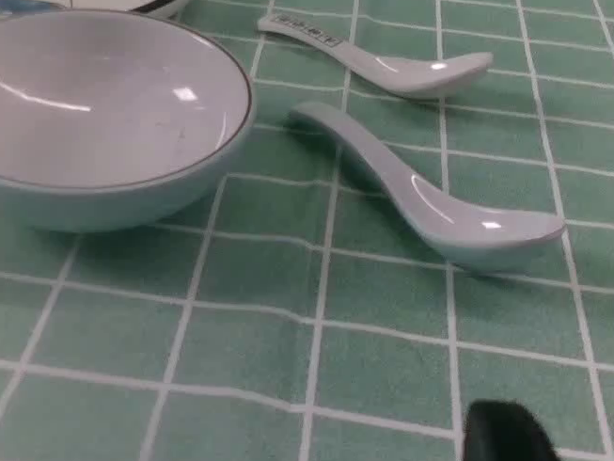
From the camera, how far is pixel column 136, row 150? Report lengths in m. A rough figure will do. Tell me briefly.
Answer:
Pixel column 136, row 150 lies at roughly 0.37 meters from the camera.
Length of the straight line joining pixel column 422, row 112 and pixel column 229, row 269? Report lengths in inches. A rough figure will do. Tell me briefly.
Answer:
Pixel column 229, row 269 lies at a distance from pixel column 422, row 112 of about 6 inches.
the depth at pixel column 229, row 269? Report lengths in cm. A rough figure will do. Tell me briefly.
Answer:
From the lens, pixel column 229, row 269 is about 32 centimeters away.
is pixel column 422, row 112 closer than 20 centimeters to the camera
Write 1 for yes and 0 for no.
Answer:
0
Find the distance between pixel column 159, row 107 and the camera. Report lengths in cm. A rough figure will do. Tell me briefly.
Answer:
The distance from the camera to pixel column 159, row 107 is 37 centimeters.
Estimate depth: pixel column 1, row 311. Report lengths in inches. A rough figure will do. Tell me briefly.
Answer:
The camera sees pixel column 1, row 311 at a depth of 12 inches.
